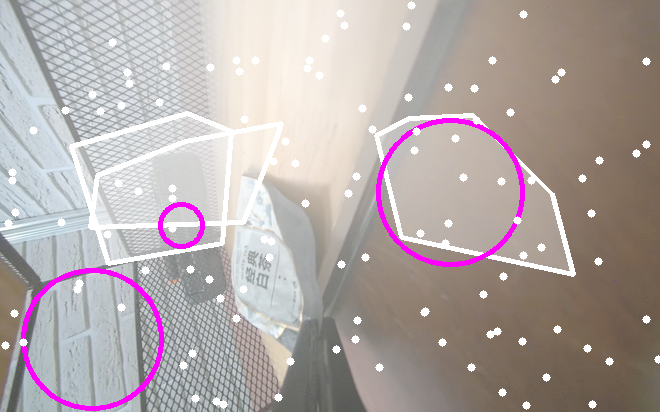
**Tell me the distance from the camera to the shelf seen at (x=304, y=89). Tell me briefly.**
It's roughly 7 cm from the lens.

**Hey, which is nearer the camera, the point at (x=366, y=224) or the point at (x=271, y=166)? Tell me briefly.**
That's the point at (x=366, y=224).

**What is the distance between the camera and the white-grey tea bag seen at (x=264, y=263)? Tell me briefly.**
It's roughly 10 cm from the lens.

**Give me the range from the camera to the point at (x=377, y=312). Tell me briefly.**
Looks like 8 cm.

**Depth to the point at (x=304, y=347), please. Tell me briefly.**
8 cm, roughly.

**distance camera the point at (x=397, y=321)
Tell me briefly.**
7 cm or so.

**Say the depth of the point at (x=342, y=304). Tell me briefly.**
Estimated at 10 cm.

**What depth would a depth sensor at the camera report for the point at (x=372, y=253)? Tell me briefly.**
Around 8 cm.

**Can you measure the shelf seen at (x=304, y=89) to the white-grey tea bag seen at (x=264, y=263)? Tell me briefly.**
The distance is about 7 cm.

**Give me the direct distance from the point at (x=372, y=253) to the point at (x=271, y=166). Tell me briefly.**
Roughly 6 cm.

